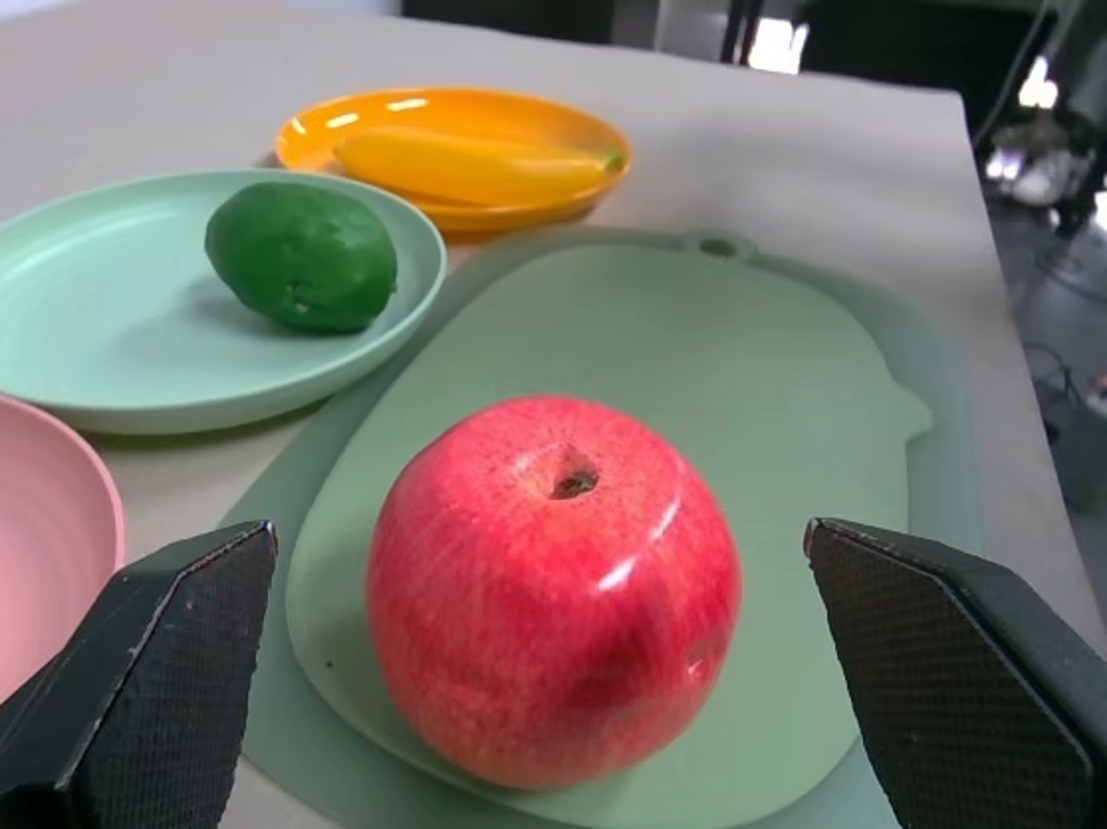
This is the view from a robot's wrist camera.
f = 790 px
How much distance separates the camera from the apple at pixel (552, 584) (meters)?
about 0.133m
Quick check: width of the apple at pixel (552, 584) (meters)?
about 0.073m
